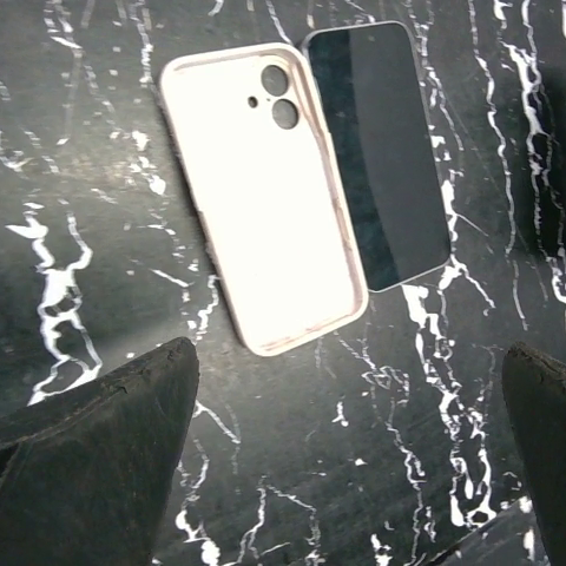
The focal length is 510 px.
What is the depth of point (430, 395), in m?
0.337
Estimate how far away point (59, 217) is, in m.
0.222
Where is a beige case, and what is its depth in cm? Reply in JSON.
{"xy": [260, 165], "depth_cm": 26.2}
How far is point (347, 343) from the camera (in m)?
0.302
